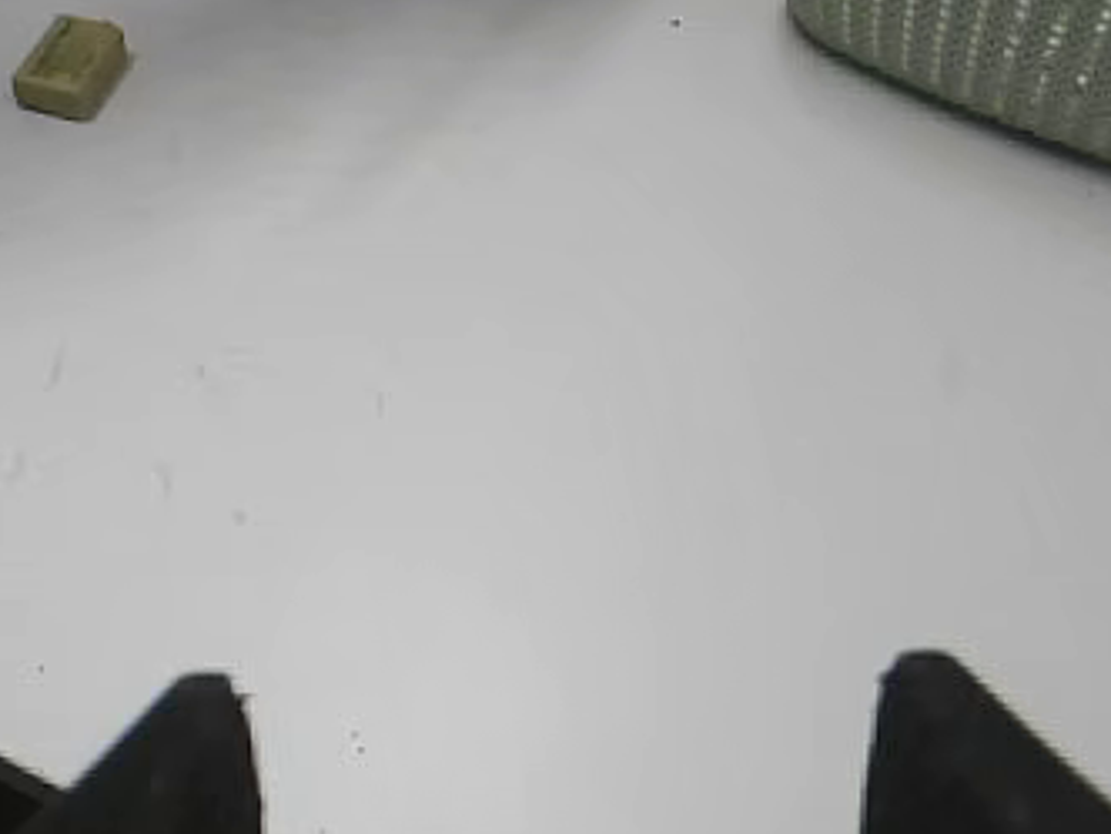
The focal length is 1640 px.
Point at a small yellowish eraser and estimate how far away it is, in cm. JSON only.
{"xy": [68, 78], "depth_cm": 47.9}
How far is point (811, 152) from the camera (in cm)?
49.1
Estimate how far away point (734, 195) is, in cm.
47.9
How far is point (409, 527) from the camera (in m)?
0.403
